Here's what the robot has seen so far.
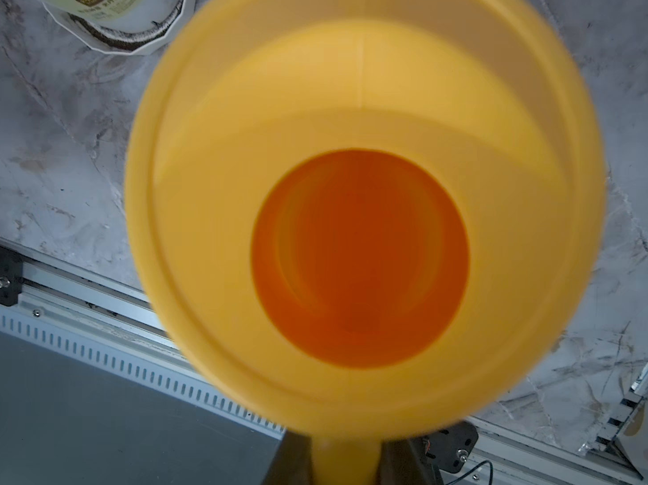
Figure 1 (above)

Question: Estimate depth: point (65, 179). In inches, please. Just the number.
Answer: 14.4

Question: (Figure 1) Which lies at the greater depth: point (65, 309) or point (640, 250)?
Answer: point (65, 309)

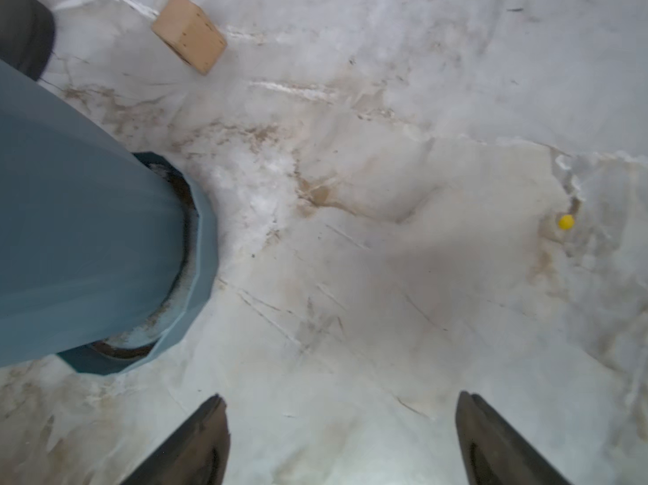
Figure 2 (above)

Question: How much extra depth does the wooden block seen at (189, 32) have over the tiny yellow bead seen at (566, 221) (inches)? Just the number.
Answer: 2.8

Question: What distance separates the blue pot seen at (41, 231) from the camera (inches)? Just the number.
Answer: 4.6

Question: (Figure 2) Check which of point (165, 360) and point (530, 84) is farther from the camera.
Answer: point (165, 360)

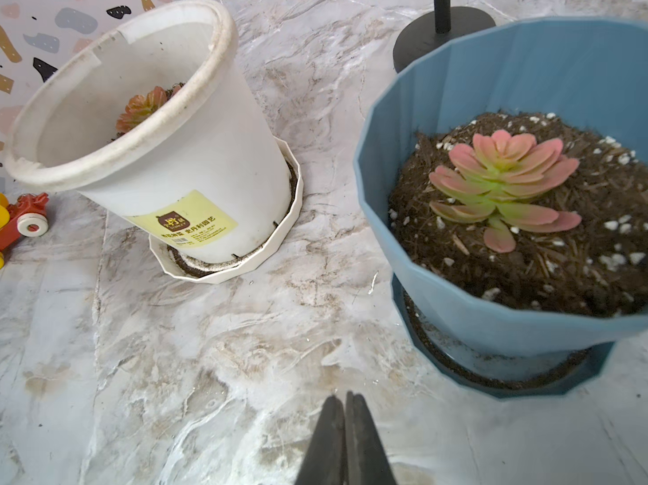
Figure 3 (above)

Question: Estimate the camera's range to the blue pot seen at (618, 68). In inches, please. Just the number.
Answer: 4.8

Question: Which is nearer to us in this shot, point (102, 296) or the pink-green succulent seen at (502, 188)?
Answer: pink-green succulent seen at (502, 188)

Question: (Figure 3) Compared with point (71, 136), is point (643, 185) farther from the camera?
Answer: no

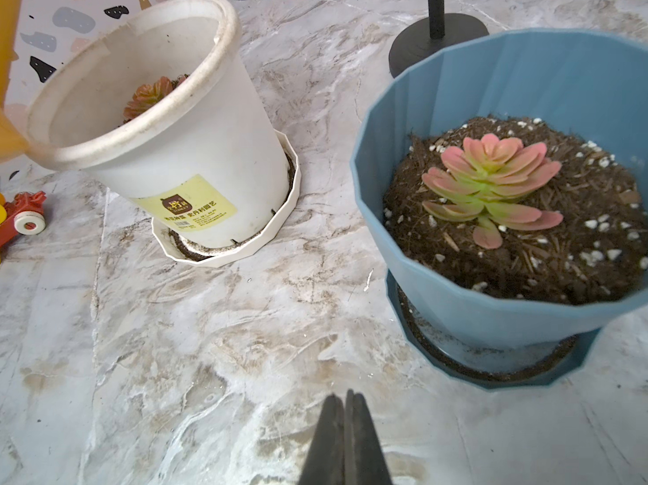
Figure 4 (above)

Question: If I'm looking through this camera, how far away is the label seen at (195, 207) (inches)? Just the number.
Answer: 8.9

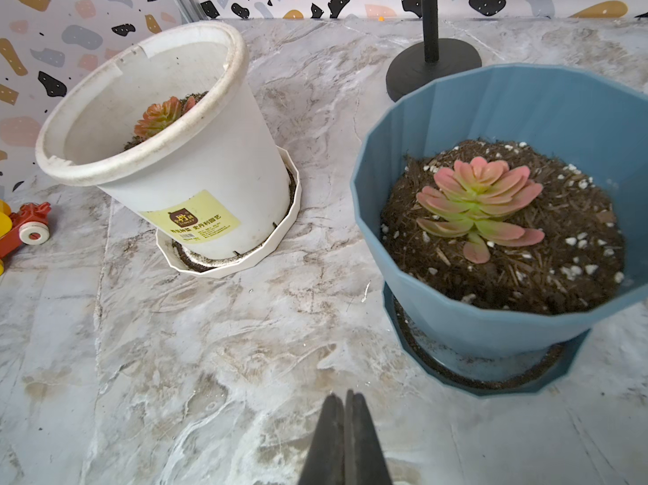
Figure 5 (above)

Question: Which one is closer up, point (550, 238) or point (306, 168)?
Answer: point (550, 238)

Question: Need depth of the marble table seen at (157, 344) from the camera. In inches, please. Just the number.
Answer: 11.3

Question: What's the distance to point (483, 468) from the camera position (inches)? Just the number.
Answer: 6.8

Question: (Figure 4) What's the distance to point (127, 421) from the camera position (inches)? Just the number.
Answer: 9.9

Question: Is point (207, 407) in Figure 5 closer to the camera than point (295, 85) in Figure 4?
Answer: yes

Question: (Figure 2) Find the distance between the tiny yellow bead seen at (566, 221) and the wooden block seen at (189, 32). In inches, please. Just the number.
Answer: 9.8

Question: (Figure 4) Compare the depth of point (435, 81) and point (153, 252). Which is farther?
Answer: point (153, 252)

